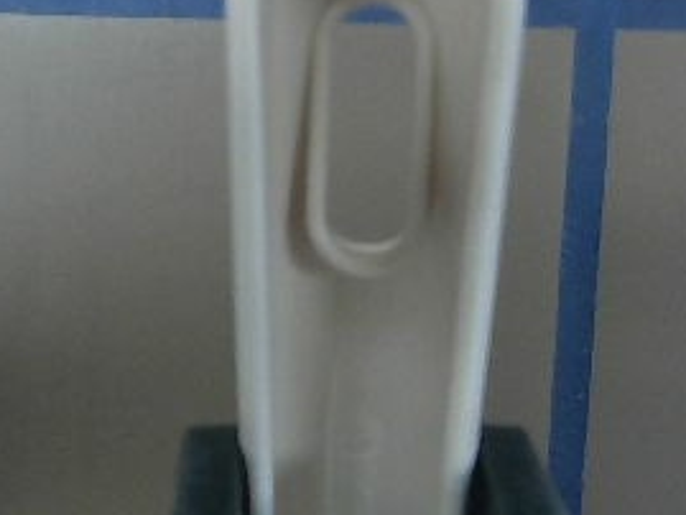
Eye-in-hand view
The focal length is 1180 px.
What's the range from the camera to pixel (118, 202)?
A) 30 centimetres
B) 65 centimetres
A
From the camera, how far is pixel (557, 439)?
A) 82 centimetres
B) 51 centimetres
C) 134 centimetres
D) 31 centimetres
D
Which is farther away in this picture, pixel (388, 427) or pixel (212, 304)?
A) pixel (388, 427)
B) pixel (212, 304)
B
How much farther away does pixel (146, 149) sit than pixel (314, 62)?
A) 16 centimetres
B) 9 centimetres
A
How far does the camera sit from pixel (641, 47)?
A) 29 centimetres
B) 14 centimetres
A
